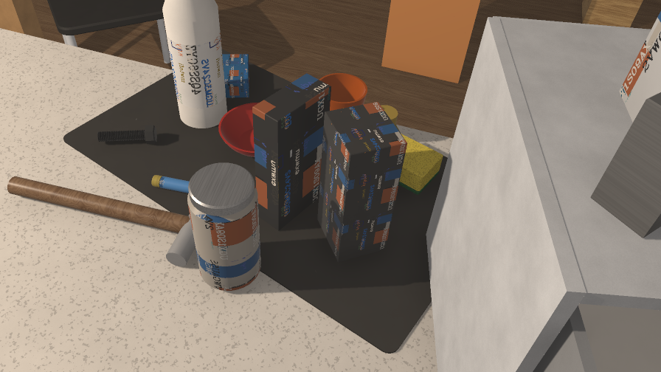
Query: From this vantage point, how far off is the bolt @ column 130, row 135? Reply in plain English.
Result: It's about 84.0 cm away.
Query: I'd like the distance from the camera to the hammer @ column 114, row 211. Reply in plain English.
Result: Close to 72.9 cm.
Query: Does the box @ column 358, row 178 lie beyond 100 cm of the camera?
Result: no
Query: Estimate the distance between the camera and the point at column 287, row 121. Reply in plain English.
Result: Looks like 63.1 cm.
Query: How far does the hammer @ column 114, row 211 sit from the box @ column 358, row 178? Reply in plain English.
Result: Approximately 33.5 cm.
